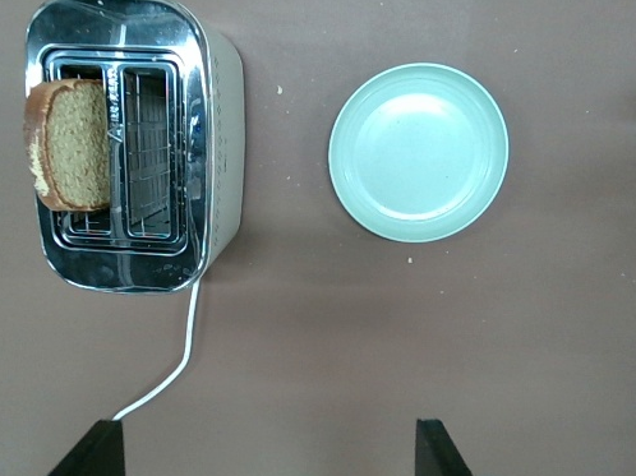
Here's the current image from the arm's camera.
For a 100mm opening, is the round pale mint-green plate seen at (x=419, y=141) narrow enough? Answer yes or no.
No.
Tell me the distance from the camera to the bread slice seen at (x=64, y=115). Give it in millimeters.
378
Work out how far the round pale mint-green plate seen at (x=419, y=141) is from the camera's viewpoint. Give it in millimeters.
564
